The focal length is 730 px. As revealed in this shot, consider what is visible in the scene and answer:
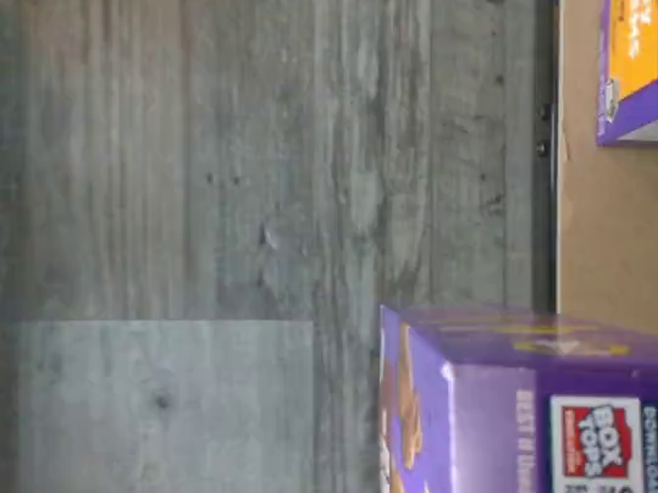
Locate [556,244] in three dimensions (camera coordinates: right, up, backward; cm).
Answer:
(12.6, 0.1, -40.3)

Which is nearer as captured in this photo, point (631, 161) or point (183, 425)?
point (631, 161)

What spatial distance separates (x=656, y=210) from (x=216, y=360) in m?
0.276

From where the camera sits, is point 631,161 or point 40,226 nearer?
point 631,161

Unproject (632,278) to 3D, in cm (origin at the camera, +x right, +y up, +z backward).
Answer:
(16.5, -1.8, -39.5)

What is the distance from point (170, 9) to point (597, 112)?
0.882 feet

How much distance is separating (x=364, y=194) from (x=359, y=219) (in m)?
0.016

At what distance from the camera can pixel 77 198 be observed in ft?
1.555

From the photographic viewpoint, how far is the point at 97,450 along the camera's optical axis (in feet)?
1.551

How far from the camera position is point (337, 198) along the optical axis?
469mm

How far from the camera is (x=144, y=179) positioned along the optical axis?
47.3 centimetres

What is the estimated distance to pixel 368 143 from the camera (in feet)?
1.539

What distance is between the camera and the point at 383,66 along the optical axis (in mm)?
469

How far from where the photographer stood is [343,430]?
0.468m

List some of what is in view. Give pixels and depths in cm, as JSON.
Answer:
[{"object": "wooden board", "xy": [642, 242], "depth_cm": 39.4}, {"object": "grey floor", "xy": [265, 190], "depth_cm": 47.0}]

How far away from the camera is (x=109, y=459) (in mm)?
472

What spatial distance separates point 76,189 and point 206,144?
8.7 cm
